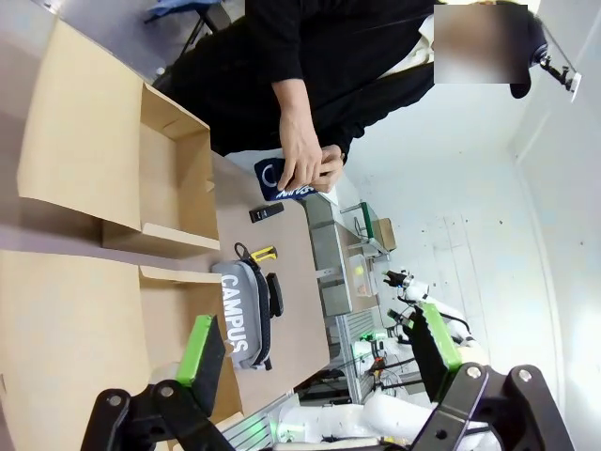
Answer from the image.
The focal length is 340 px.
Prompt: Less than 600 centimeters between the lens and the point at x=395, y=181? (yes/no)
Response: yes

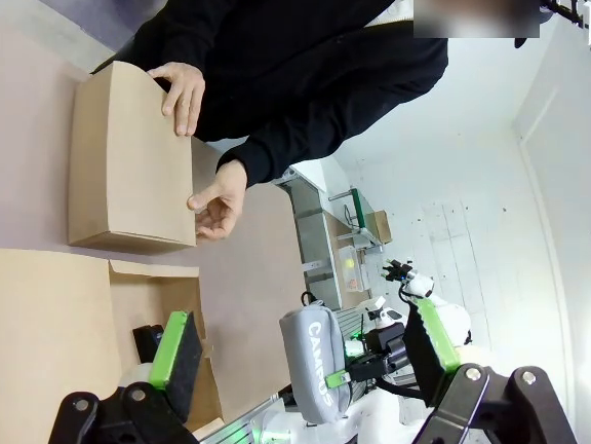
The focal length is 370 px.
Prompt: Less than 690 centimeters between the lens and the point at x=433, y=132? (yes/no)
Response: yes

